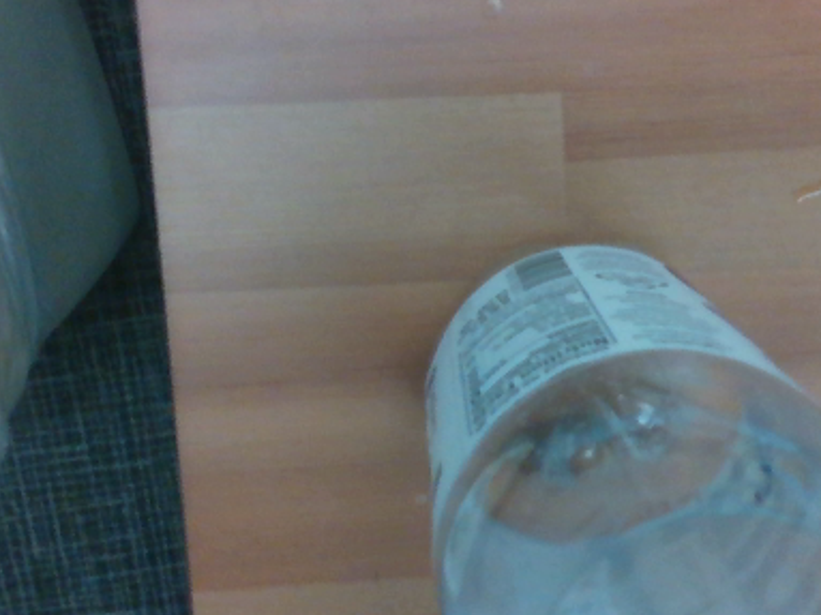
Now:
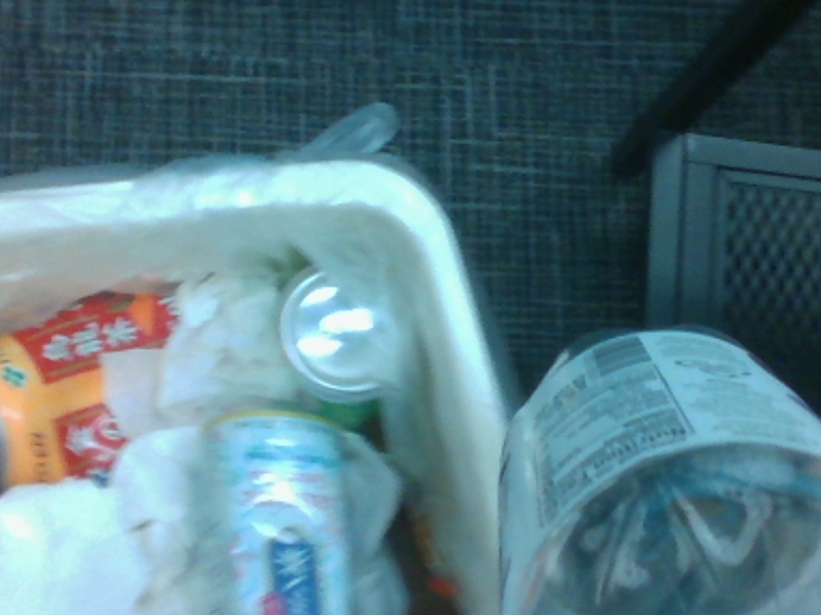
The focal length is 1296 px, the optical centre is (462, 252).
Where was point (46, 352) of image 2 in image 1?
out of view
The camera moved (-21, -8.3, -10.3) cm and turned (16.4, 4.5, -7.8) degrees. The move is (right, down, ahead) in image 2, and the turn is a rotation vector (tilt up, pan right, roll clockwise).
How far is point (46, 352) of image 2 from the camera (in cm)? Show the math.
Same point in image 1: out of view, so can't triangulate
Depth ≈ 59.3 cm
